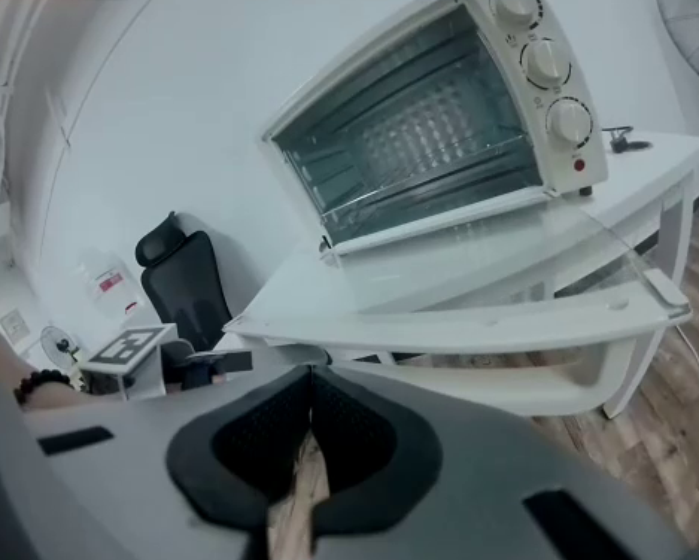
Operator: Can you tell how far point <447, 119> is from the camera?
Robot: 374 mm
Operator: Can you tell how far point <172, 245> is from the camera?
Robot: 816 mm
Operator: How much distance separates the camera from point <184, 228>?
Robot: 868 mm
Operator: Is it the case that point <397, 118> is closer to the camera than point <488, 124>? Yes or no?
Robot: no
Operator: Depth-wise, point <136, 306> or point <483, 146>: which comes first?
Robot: point <483, 146>
